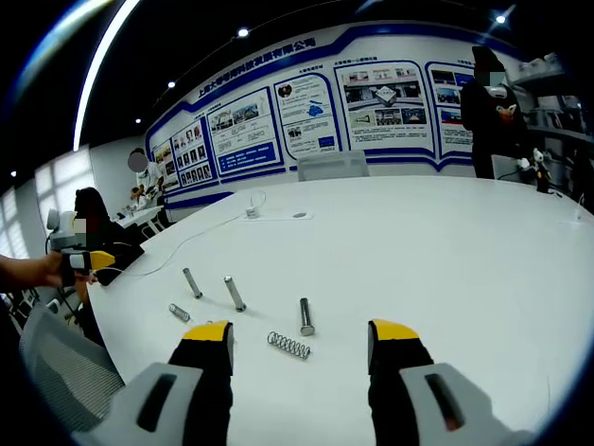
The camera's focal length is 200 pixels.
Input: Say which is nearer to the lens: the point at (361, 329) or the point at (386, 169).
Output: the point at (361, 329)
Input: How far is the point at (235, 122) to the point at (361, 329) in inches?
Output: about 112.2 in
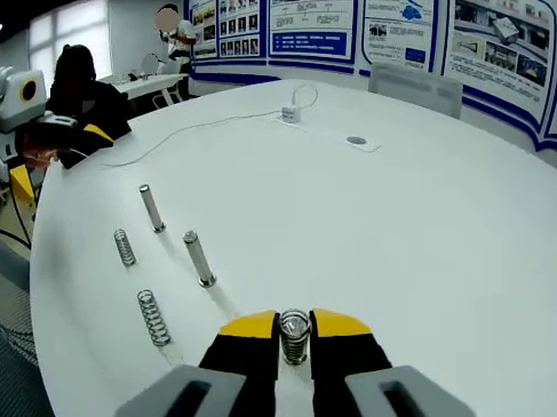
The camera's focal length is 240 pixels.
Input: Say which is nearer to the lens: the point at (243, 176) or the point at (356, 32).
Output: the point at (243, 176)
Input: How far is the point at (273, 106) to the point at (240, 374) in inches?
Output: about 27.1 in
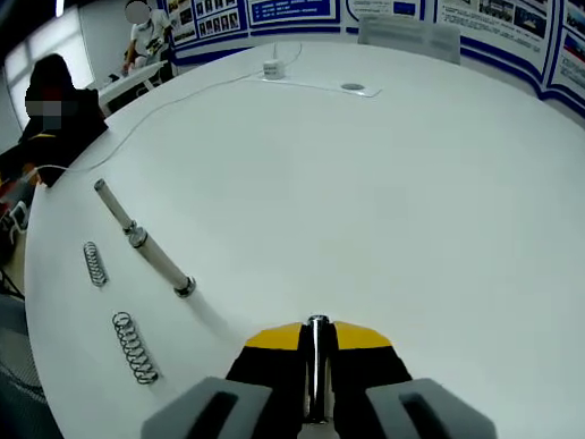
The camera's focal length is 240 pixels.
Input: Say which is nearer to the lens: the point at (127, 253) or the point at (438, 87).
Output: the point at (127, 253)
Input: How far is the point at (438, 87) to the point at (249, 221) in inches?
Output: about 17.6 in
